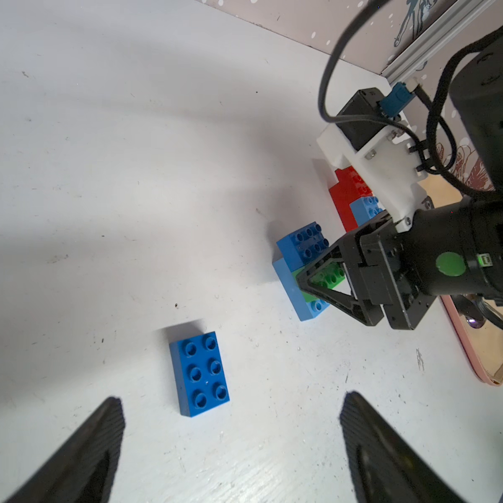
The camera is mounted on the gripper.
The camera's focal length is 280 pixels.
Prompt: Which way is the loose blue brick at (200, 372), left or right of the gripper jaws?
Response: left

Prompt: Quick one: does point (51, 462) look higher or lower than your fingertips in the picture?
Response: lower

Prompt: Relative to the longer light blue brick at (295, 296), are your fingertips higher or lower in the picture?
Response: lower

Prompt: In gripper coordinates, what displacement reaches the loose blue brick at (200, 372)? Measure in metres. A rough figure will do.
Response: left by 0.02 metres / down by 0.08 metres / forward by 0.08 metres

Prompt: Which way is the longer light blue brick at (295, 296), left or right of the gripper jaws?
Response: right

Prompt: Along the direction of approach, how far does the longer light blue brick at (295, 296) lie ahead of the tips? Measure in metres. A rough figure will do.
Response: 0.17 metres

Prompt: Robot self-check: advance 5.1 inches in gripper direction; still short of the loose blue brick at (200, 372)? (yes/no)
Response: no

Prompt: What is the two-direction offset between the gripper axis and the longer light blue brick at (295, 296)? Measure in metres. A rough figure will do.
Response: right by 0.07 metres / down by 0.08 metres

